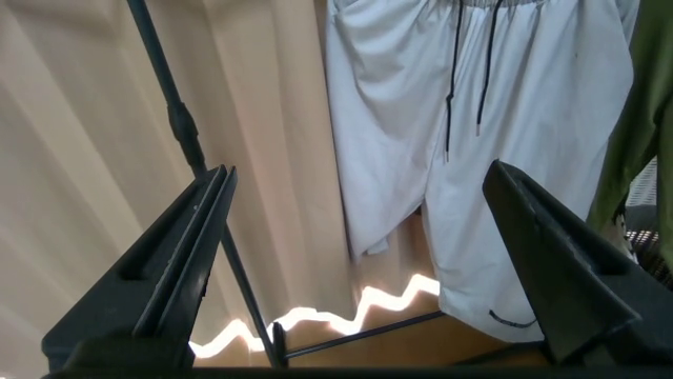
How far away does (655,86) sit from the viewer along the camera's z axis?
1.644 feet

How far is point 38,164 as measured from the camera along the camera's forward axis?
689mm

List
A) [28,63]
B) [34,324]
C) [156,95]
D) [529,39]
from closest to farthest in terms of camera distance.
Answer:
[529,39] < [28,63] < [156,95] < [34,324]

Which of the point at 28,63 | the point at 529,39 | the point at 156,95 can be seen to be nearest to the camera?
the point at 529,39

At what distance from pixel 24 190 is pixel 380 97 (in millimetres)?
725

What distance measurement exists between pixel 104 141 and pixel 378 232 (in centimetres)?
58.6

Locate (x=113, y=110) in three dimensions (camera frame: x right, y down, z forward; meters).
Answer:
(-0.406, -0.147, 0.644)

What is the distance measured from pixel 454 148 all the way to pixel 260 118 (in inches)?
15.92

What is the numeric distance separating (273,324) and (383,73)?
876mm

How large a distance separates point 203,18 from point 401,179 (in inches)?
18.58

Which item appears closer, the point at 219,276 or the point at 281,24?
the point at 281,24

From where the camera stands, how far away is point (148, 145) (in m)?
0.719

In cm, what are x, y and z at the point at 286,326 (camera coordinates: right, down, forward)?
(-14.6, 45.2, 113.0)

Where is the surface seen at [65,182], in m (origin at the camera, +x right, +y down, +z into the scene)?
(-0.560, -0.013, 0.729)

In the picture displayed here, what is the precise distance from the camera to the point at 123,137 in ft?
2.217

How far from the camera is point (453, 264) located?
0.716 m

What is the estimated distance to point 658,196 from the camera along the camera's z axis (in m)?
0.533

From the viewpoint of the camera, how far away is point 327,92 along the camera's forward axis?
65.3cm

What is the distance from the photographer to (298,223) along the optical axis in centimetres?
91.8

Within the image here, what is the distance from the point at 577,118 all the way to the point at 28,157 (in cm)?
93.7

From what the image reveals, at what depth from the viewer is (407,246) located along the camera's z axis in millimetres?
1015

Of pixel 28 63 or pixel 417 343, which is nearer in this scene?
pixel 28 63

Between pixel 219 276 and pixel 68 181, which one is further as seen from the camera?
pixel 219 276
